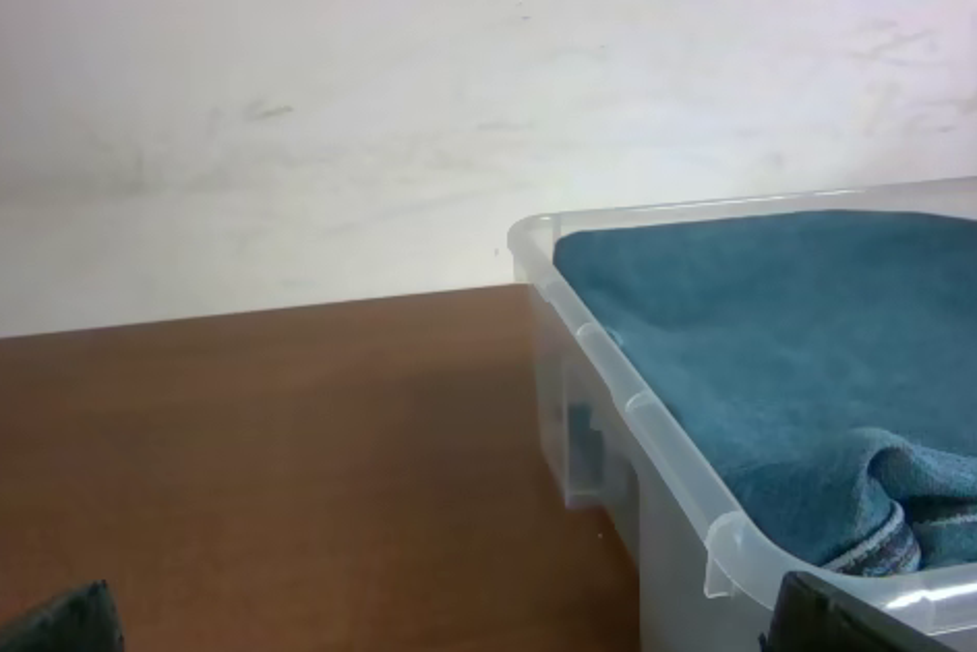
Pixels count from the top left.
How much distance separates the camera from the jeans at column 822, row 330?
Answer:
0.282 meters.
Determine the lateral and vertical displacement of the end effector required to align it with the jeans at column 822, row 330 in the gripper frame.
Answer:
0.157 meters to the right, then 0.035 meters down.
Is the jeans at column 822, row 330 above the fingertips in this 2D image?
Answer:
Yes.
